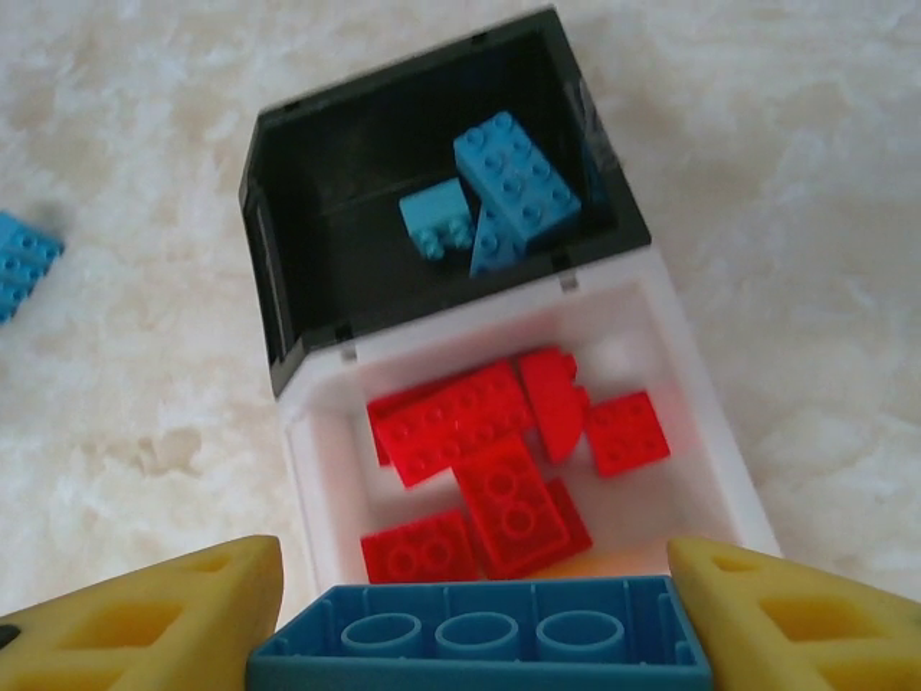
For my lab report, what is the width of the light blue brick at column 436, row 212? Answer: roughly 3.2 centimeters
